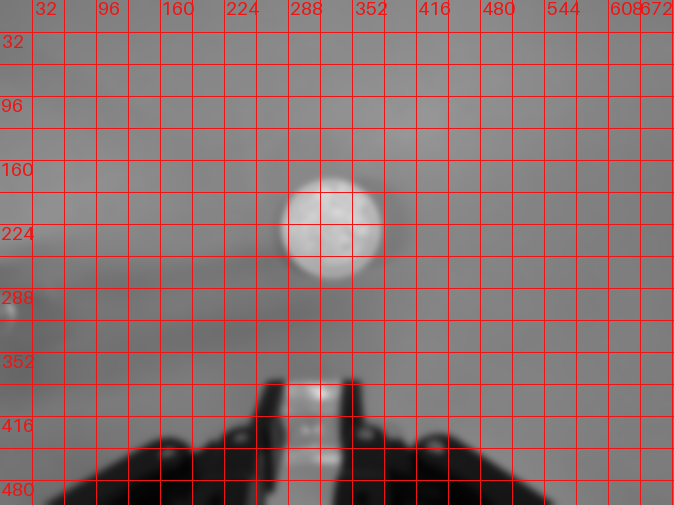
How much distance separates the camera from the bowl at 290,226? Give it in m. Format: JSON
{"value_m": 0.582}

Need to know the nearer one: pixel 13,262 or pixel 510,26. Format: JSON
{"value": "pixel 510,26"}

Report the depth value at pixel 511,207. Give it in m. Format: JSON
{"value_m": 0.600}

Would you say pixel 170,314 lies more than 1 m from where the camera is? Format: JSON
{"value": false}

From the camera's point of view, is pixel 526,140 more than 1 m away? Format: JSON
{"value": false}

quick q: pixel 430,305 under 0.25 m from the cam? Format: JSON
{"value": false}

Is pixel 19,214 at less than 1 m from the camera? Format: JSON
{"value": true}

